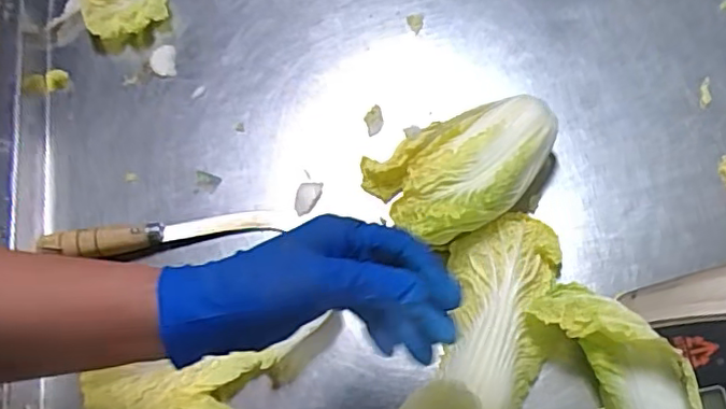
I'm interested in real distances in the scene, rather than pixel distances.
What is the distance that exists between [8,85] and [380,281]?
0.47m

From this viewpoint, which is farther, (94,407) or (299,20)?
(299,20)

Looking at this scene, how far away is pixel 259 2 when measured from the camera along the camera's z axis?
670 millimetres

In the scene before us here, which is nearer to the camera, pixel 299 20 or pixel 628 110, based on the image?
pixel 628 110

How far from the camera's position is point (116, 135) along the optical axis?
24.80 inches

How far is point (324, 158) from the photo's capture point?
0.58 m

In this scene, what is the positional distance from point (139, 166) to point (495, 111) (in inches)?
12.68

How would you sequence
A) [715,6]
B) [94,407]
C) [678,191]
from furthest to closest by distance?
1. [715,6]
2. [678,191]
3. [94,407]

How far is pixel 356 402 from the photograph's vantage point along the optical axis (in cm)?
48.4

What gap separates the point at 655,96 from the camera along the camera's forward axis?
21.73 inches

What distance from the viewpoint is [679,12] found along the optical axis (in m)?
0.59

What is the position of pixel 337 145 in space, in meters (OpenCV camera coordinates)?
(-0.021, -0.052, 0.580)

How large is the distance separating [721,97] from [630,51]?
0.09 meters

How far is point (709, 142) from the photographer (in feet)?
1.73

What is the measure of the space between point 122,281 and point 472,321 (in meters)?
0.24

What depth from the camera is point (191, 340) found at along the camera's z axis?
0.34 m

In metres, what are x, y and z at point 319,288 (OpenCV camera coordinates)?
(-0.020, 0.042, 0.318)

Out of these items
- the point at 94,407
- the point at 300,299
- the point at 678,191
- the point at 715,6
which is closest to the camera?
the point at 300,299

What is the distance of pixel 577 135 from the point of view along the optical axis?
556mm

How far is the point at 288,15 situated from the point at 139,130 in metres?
0.18

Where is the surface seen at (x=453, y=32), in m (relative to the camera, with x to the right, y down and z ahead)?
(0.090, -0.168, 0.626)

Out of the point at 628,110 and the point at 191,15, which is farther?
the point at 191,15

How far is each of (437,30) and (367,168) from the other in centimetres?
17.5
